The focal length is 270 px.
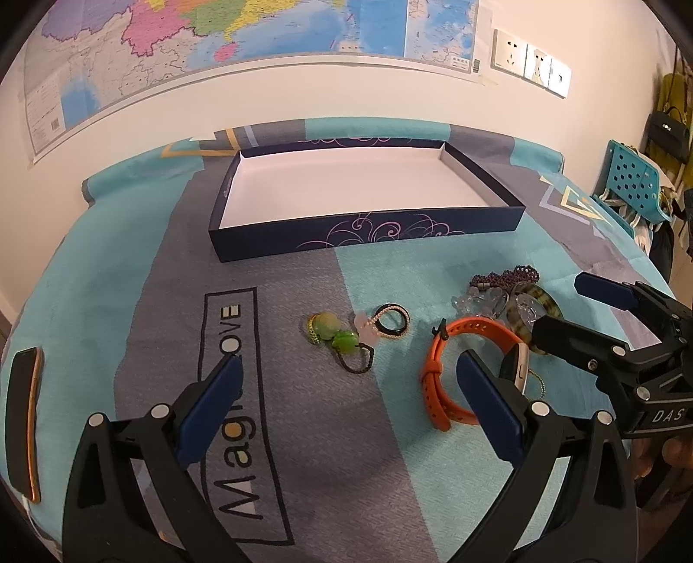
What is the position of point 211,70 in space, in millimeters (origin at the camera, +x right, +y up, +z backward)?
(-191, 292, -249)

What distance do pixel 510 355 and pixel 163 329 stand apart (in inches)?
8.33

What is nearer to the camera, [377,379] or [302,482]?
[302,482]

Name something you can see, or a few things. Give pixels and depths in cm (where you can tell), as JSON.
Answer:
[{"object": "dark phone", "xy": [24, 416]}, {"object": "small black ring", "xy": [392, 321]}, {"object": "mottled bangle", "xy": [544, 299]}, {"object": "orange watch", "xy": [438, 373], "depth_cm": 11.9}, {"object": "blue perforated chair", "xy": [628, 186]}, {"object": "black cord", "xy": [352, 371]}]

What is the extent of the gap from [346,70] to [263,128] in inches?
5.79

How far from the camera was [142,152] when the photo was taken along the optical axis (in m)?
0.29

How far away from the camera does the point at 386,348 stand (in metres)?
0.14

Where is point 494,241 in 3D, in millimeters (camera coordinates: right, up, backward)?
(132, 35, -214)

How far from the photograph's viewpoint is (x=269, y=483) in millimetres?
90

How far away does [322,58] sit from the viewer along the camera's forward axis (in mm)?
276

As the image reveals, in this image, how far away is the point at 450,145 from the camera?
1.023 ft

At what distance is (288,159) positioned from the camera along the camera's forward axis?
0.972 feet

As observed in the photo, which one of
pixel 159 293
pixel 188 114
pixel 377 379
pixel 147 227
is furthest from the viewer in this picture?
pixel 188 114

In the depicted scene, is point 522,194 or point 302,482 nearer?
point 302,482

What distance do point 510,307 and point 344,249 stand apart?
0.13m

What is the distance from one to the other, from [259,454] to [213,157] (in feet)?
1.24

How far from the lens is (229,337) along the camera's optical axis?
0.470 feet

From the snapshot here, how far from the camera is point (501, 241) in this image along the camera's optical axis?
215 mm
